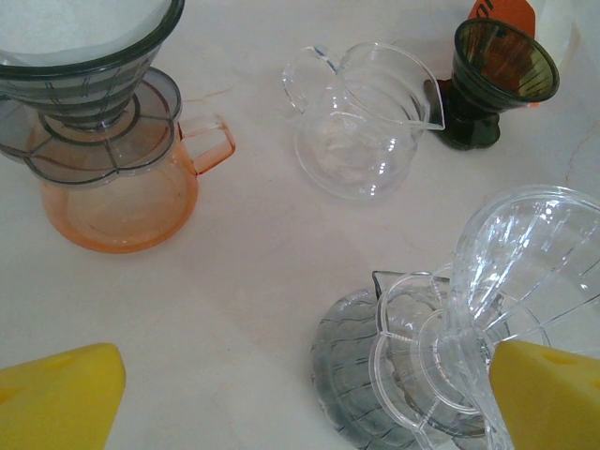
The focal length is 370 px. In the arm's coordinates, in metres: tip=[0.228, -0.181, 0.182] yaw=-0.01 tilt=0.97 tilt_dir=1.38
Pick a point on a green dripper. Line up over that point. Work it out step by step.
Green dripper: at (497, 70)
Spot straight below the gripper: (241, 398)
Error right in the image ≈ 0.230 m
Error up in the image ≈ 0.300 m
Image right, in the arm's axes = (cos(yaw), sin(yaw)) = (cos(-0.01), sin(-0.01)) = (1.000, -0.010)
Image up, in the arm's axes = (-sin(yaw), cos(yaw)) = (0.010, 1.000)
Move = error right * image right + error up * image up = 0.230 * (1.000, -0.010) + 0.300 * (0.010, 1.000) = (0.233, 0.298) m
Goal = tip + move = (0.228, -0.181) + (0.233, 0.298) = (0.461, 0.117) m
Length of the move = sqrt(0.233^2 + 0.298^2) = 0.378 m
Lined up before the move (within 0.02 m)? 0.378 >= 0.02, so no
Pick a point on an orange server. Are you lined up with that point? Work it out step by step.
Orange server: at (122, 202)
Spot straight below the gripper: (241, 398)
Error right in the image ≈ -0.099 m
Error up in the image ≈ 0.132 m
Image right, in the arm's axes = (cos(yaw), sin(yaw)) = (cos(-0.01), sin(-0.01)) = (1.000, -0.010)
Image up, in the arm's axes = (-sin(yaw), cos(yaw)) = (0.010, 1.000)
Move = error right * image right + error up * image up = -0.099 * (1.000, -0.010) + 0.132 * (0.010, 1.000) = (-0.098, 0.133) m
Goal = tip + move = (0.228, -0.181) + (-0.098, 0.133) = (0.130, -0.048) m
Length of the move = sqrt((-0.098)^2 + 0.133^2) = 0.165 m
Lined up (within 0.02 m)? 0.165 >= 0.02, so no
